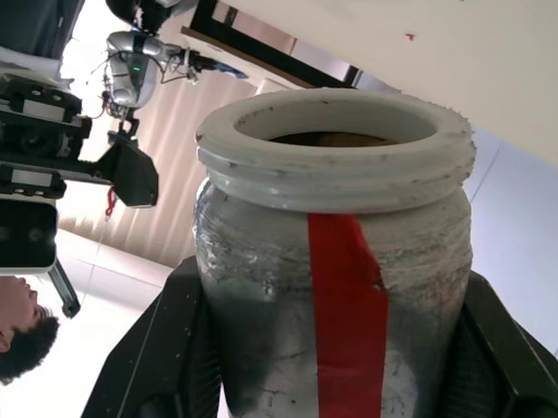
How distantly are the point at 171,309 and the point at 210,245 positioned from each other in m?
0.013

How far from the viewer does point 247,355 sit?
0.069m

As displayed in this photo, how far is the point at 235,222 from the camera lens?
6.3 cm

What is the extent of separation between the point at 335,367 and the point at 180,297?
0.028 m

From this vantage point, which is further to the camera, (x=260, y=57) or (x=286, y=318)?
(x=260, y=57)

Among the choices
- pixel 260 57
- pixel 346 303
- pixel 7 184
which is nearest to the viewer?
pixel 346 303

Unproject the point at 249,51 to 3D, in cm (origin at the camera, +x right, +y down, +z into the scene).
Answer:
(-5.9, -31.6, 87.5)

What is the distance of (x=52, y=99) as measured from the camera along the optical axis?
8.80 inches

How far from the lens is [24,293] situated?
965 mm

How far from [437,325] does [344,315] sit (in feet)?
0.052

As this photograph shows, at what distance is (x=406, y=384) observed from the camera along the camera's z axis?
0.067 m

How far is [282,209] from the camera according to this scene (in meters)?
0.060

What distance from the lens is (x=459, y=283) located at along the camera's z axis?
0.213 feet

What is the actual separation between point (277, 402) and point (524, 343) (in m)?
0.040

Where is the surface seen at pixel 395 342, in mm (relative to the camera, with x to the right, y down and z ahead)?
(17, 20, 62)

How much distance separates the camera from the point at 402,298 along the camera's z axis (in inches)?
2.36

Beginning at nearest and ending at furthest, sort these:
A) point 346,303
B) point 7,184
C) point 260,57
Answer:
point 346,303, point 7,184, point 260,57

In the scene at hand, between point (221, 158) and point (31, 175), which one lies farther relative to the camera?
point (31, 175)

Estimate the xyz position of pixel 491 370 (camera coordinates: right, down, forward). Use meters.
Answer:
(0.031, 0.024, 0.060)

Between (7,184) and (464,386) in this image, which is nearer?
(464,386)

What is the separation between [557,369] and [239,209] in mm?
52

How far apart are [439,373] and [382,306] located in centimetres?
2.2

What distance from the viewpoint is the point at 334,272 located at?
0.192 feet
